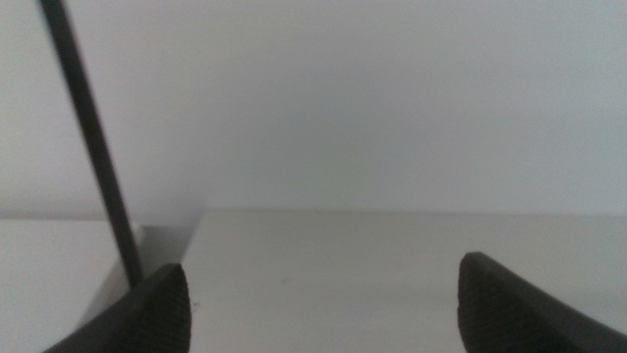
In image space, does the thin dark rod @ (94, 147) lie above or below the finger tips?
Above

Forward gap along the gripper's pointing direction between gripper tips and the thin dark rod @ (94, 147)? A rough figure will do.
0.33m

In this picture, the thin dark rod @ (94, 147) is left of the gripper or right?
Left

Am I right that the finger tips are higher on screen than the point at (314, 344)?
Yes

